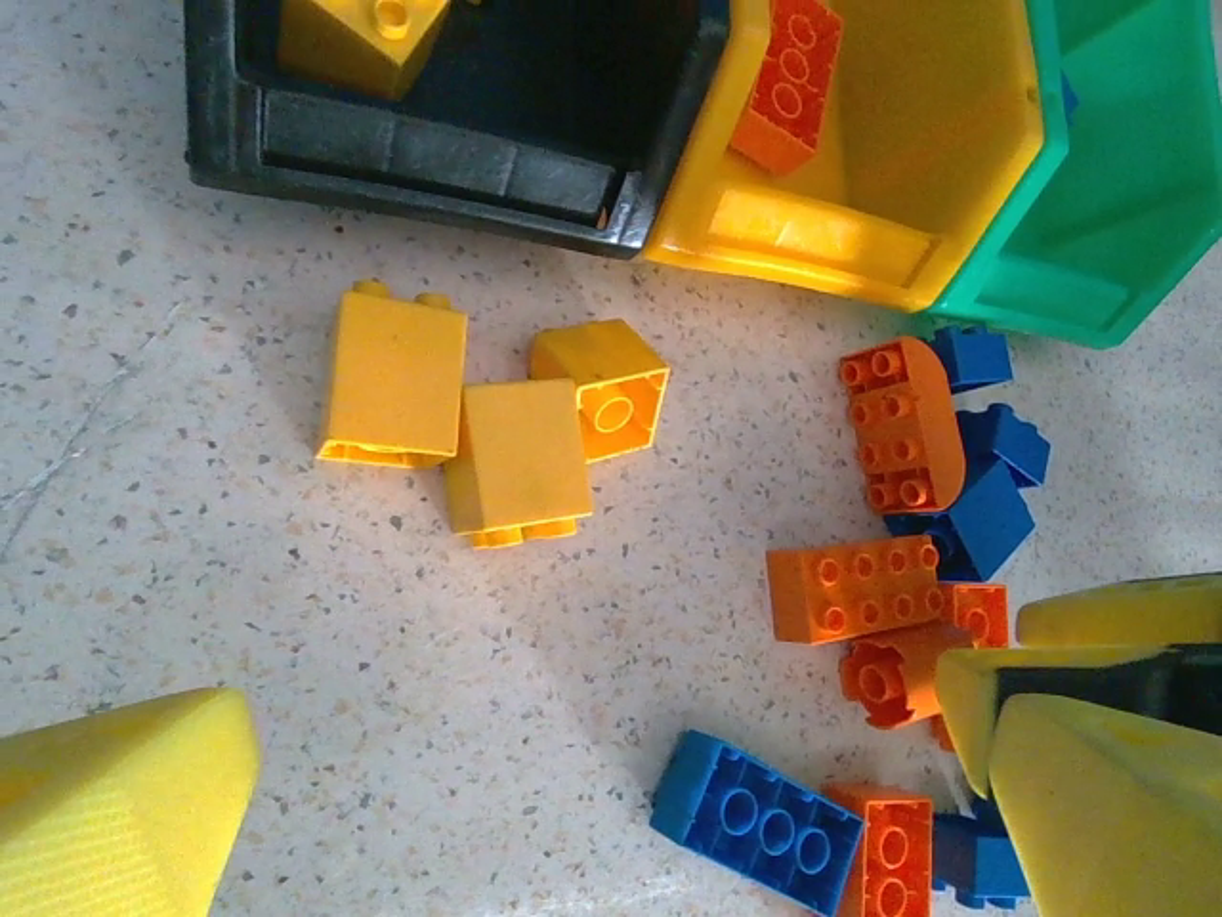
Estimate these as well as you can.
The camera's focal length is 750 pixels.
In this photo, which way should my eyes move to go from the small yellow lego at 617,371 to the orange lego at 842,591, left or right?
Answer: Right
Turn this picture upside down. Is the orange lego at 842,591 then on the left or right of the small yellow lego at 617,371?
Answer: Left
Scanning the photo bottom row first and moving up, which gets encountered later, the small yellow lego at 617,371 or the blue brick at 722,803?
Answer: The small yellow lego
